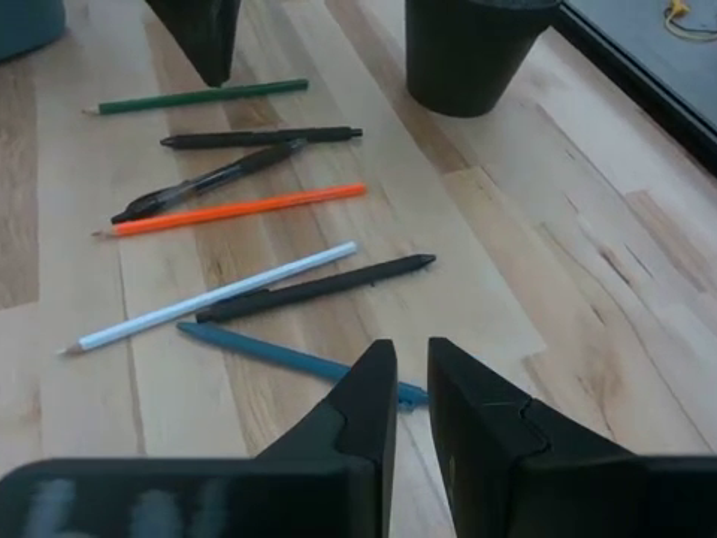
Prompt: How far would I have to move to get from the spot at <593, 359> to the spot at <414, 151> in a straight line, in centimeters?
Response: approx. 19.5 centimeters

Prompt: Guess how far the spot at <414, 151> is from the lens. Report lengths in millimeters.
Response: approx. 373 millimeters

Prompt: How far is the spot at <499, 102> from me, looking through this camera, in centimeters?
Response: approx. 42.3 centimeters

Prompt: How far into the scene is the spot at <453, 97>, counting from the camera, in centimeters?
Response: approx. 38.8 centimeters

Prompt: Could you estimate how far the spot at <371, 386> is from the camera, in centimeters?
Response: approx. 7.8 centimeters

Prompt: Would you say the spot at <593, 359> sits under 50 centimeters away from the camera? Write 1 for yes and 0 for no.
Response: 1

